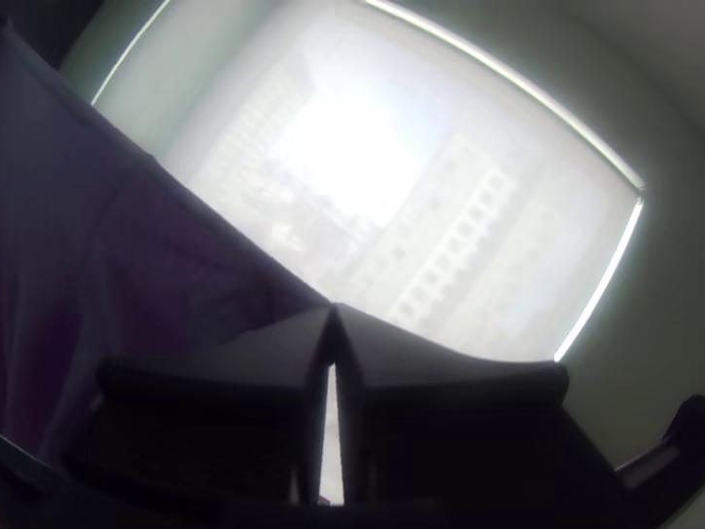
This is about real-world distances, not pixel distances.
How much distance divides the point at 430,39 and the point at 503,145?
1.260 feet

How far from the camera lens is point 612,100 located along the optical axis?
0.734 m

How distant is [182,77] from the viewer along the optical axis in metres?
0.908

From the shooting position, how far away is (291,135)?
88.2 centimetres

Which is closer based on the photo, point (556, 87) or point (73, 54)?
point (556, 87)

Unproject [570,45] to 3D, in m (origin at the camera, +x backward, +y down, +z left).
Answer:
(-0.736, -0.667, -0.720)

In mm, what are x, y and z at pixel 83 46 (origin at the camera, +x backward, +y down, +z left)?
(-958, -1002, 1295)

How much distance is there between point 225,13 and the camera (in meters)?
0.875

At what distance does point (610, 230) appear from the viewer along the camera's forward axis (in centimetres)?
78.6

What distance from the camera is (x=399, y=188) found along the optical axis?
858mm

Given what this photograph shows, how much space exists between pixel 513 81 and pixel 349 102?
49.4 cm

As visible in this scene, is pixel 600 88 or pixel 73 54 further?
pixel 73 54

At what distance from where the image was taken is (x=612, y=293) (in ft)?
2.575

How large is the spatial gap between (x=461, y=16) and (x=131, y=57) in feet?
4.064

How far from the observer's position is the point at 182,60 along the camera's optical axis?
35.62 inches

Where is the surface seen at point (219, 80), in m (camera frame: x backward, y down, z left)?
(-0.895, -0.577, 0.422)

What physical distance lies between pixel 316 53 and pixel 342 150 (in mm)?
328

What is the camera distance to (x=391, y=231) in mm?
869

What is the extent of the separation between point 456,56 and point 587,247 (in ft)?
2.208

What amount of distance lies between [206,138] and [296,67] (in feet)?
1.161
